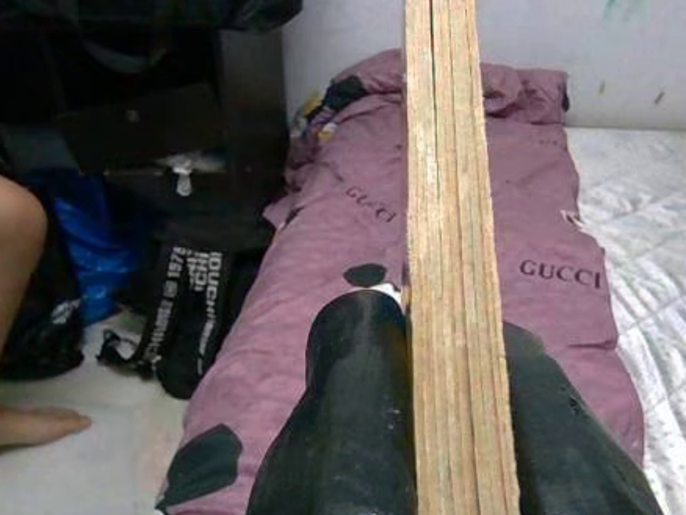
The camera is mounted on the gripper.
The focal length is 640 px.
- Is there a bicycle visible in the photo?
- No, there is no bicycle visible in the photo.
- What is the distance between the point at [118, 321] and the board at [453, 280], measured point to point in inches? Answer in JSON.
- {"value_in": 56.0}
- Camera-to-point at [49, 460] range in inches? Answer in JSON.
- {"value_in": 43.4}
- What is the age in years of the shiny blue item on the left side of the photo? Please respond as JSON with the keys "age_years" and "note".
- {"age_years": null, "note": "The age of the item cannot be determined from the photo."}
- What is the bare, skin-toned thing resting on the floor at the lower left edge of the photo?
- It is a person's bare foot.
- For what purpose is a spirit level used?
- A spirit level is used to check whether a surface is perfectly horizontal or vertical.
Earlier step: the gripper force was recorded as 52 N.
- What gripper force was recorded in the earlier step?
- 52 N.
